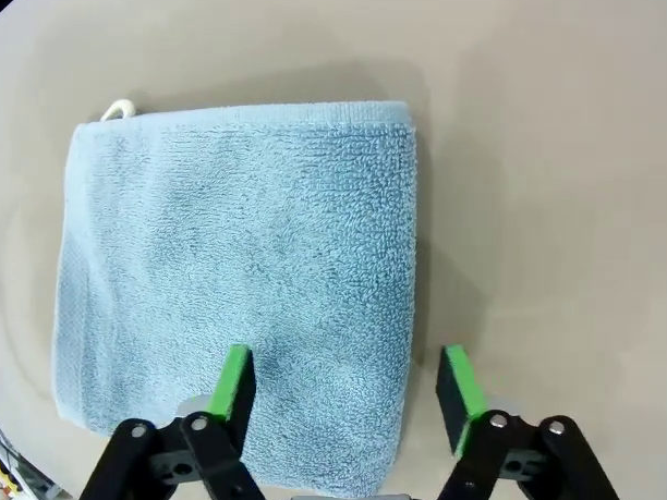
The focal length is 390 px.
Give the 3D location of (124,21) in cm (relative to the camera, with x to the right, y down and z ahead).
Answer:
(-10.3, -11.3, 15.3)

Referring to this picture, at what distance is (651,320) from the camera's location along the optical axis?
119mm

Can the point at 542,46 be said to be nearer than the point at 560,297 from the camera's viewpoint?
Yes

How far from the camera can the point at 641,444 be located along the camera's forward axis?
133mm

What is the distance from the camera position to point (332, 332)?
0.138 meters

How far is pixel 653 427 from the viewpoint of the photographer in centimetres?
12.8

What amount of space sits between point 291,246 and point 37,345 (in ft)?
1.001

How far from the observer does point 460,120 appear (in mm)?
124

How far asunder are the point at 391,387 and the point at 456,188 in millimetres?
77

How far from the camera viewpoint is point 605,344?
12.8 cm

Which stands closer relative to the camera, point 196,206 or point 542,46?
point 542,46

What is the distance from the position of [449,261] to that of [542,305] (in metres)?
0.040

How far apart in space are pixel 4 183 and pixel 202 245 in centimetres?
22.2

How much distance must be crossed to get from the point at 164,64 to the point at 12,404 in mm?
538

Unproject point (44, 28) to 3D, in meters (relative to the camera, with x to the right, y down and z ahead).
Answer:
(-0.183, -0.140, 0.172)

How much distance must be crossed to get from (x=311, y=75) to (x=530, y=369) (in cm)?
14.3

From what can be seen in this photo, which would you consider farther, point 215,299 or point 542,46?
point 215,299

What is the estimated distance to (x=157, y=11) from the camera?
146 millimetres

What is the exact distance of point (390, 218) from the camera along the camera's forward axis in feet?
0.411

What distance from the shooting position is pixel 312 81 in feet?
0.445

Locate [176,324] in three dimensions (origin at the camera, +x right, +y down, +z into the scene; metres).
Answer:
(-0.072, 0.034, 0.169)
